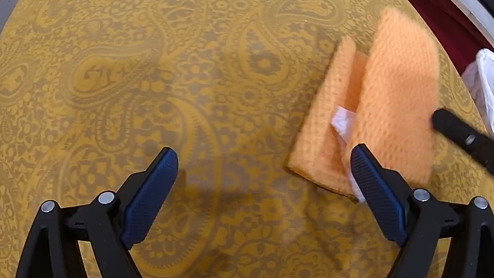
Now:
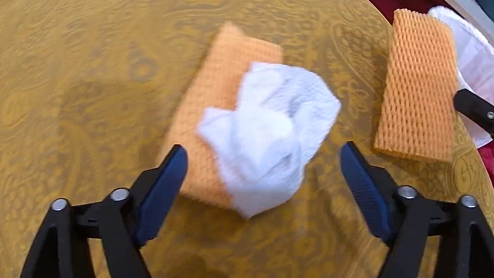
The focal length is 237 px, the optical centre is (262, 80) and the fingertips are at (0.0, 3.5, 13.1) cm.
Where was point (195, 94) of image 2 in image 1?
[327, 93]
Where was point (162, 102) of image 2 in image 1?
[287, 96]
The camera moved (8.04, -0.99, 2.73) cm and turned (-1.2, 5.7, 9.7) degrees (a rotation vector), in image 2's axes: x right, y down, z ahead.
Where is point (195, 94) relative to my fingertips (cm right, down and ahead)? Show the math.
Match in image 1: (327, 93)
Lens distortion: small
With the camera's turn undone = (327, 93) rotated by (1.2, -5.7, -9.7) degrees = (303, 79)
Disparity in x = 303 - 195 = 108 px
Pixels from centre = 303 - 262 = 41 px
Depth = (focal length × move right - pixels from centre × move ahead) / disparity = (237 × 8.04 - 41 × 2.73) / 108 = (1905.48 - 111.93) / 108 = 1793.55 / 108 = 16.6 cm
Right of the camera ≈ -4.9 cm
Down from the camera ≈ 1.0 cm
From the fingertips = (right, down, depth) - fingertips = (-4.9, 1.0, 16.6) - (0.0, 3.5, 13.1) = (-4.9, -2.5, 3.5) cm
Between the fingers? no
